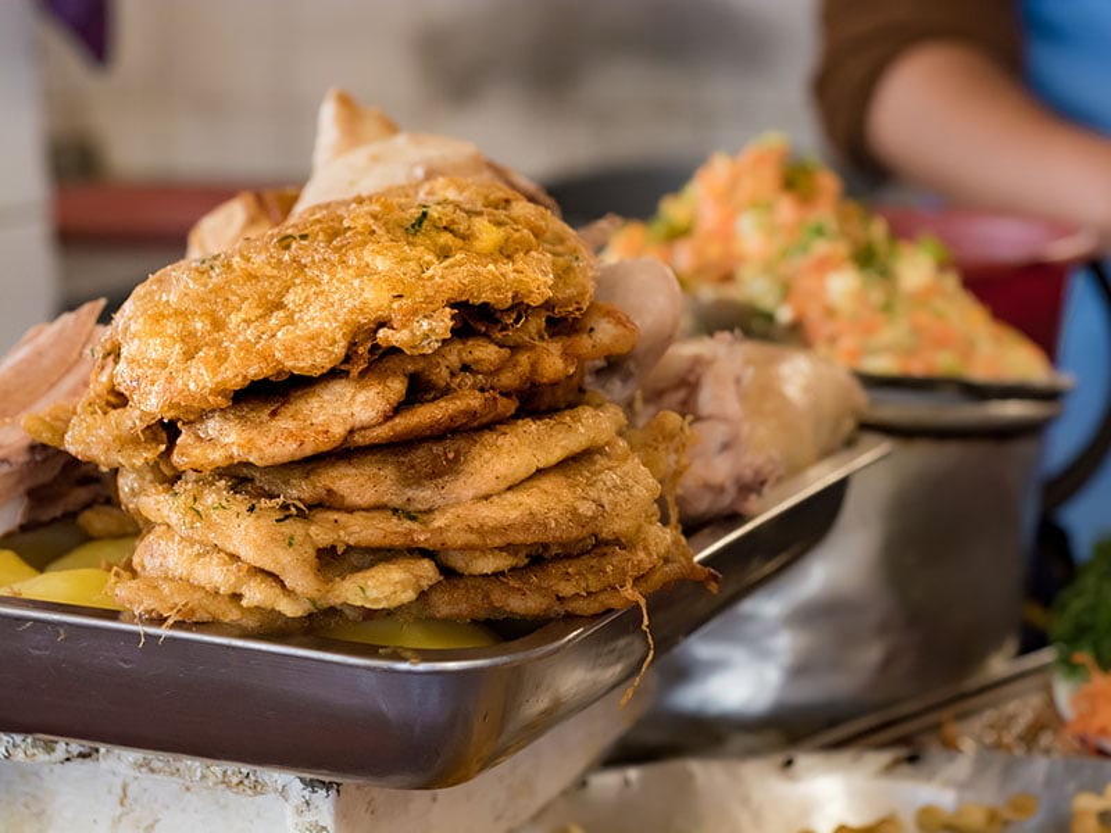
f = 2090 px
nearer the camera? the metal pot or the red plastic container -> That would be the metal pot.
